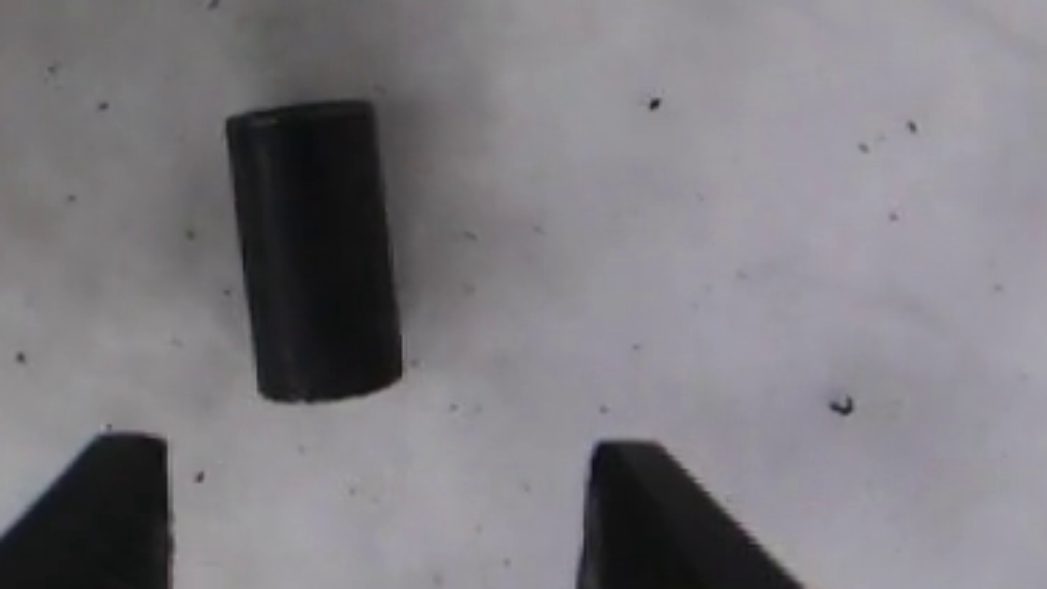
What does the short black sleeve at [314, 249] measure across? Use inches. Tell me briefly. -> To fit around the short black sleeve at [314, 249], the fingers should spread 0.7 in.
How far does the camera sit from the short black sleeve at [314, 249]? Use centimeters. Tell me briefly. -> The short black sleeve at [314, 249] is at a depth of 15.5 cm.
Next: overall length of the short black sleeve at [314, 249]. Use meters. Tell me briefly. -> At its longest, the short black sleeve at [314, 249] measures roughly 0.034 m.
